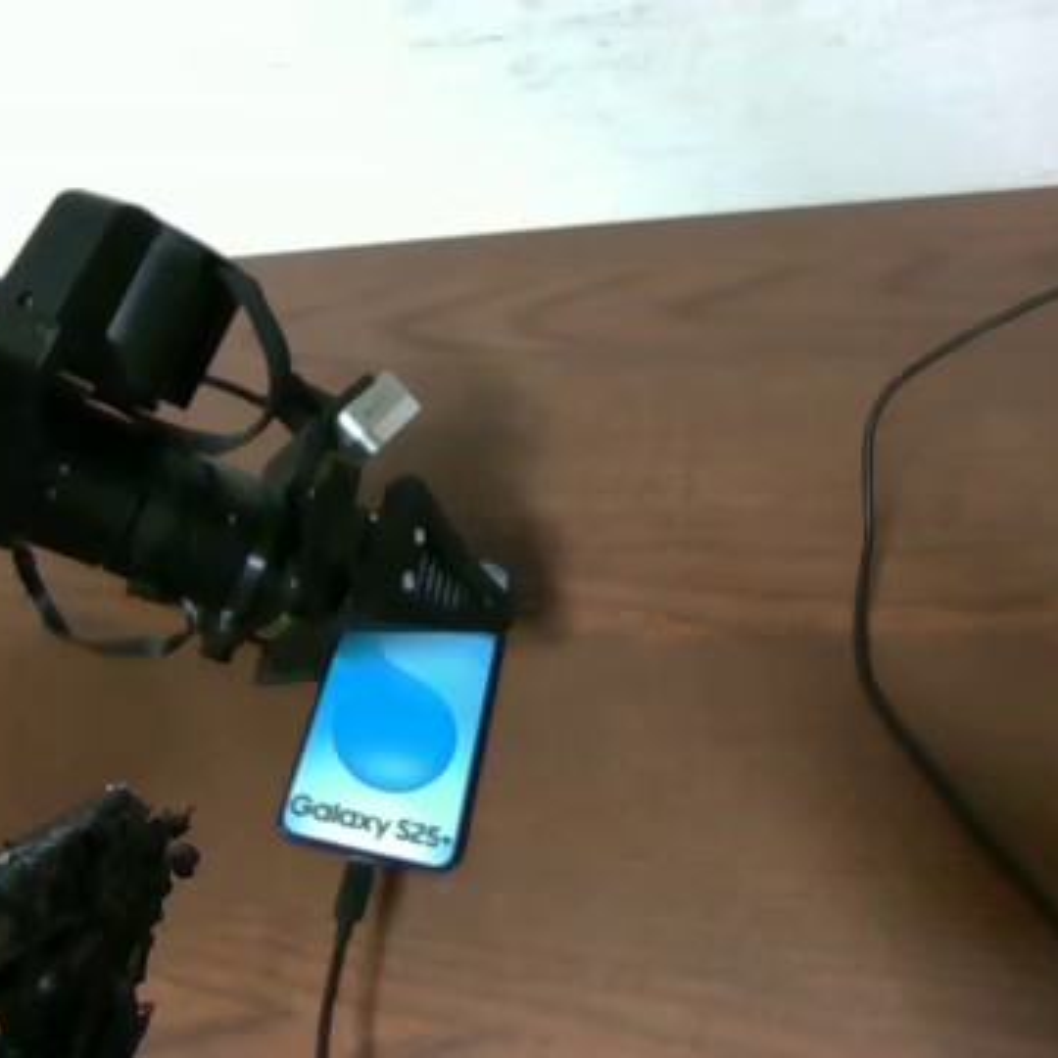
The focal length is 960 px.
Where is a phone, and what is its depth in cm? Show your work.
Pixel: (380, 789)
Edge pixels: (313, 722), (481, 755)
Size in pixels = √((481 − 313)² + (755 − 722)²) = 171 px
Actual size ≈ 7.7 cm
Distance = focal length × actual size / size in pixels = 960 × 7.7 / 171 = 43.2 cm
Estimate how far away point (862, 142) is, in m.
0.61
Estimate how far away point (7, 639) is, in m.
0.55
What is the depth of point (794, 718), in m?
0.42
